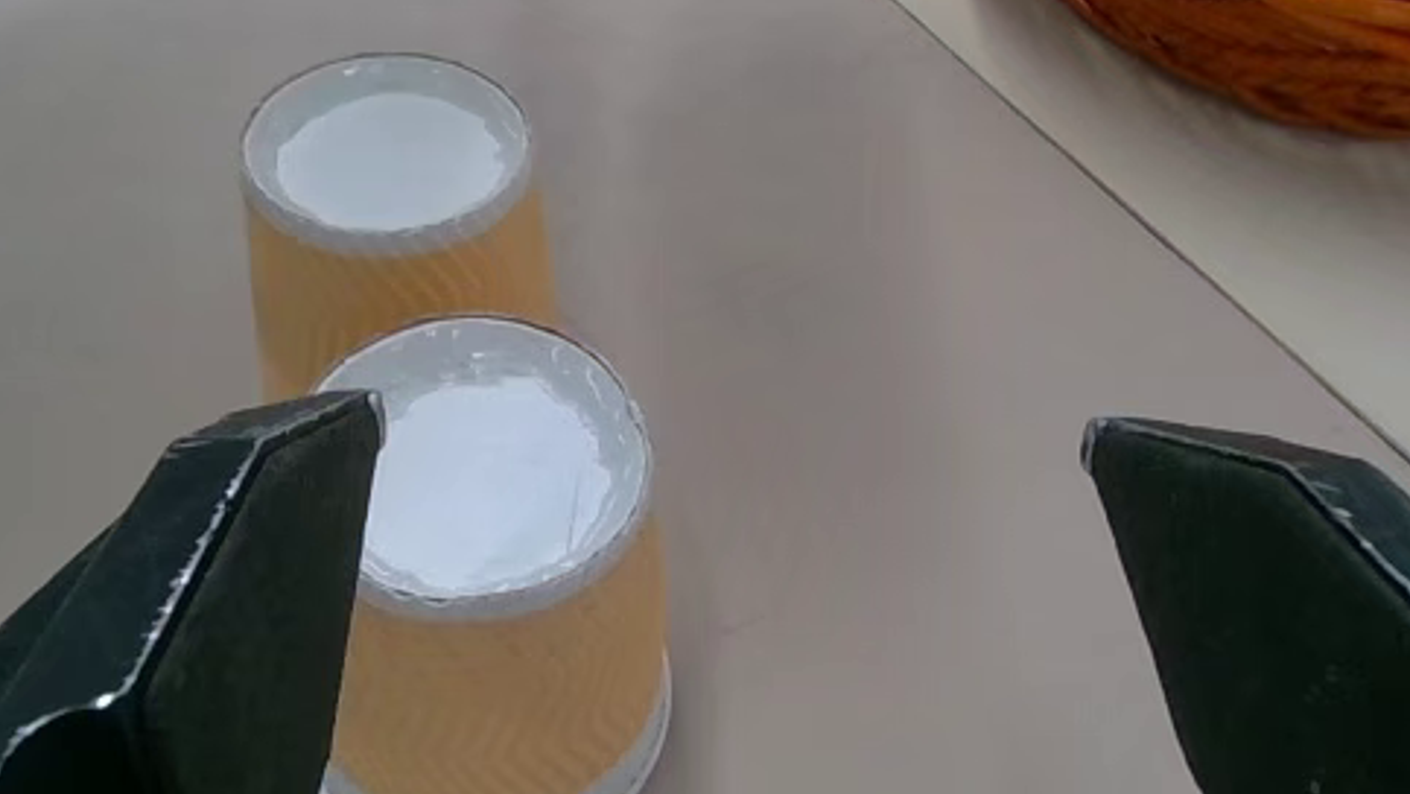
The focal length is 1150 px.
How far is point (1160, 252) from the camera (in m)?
0.34
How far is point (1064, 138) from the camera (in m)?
0.37
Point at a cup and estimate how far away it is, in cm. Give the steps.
Location: (389, 188)
Edges: (250, 239), (535, 194)
Size in pixels = √((535 − 250)² + (239 − 194)²) = 289 px
Physical size ≈ 5.3 cm
Distance = focal length × physical size ÷ size in pixels = 1150 × 5.3 ÷ 289 = 21.1 cm
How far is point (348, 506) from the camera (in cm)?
9.7
